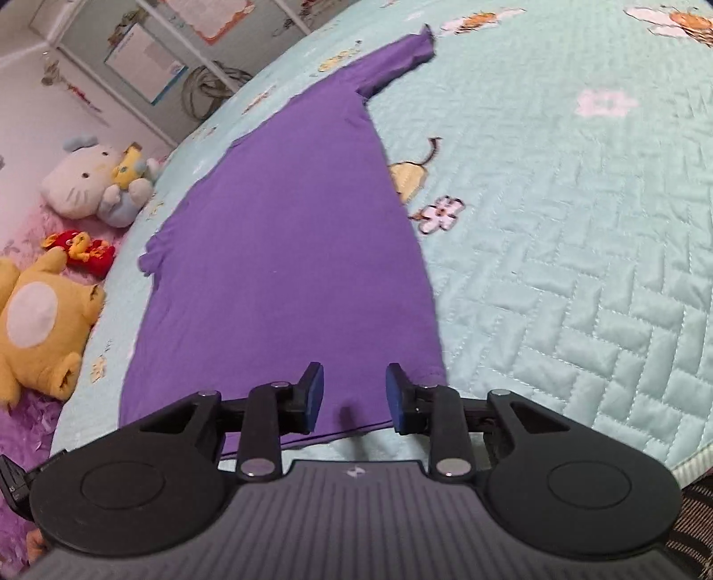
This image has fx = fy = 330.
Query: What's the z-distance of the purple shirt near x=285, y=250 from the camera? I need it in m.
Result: 0.292 meters
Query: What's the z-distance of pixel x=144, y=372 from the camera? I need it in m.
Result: 0.380 meters
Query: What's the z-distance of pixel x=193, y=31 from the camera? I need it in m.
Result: 1.574 meters
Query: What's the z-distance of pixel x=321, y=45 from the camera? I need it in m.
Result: 0.800 meters
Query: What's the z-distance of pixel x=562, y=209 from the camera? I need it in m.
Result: 0.157 meters
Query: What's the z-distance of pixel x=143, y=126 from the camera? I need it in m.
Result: 2.002 meters
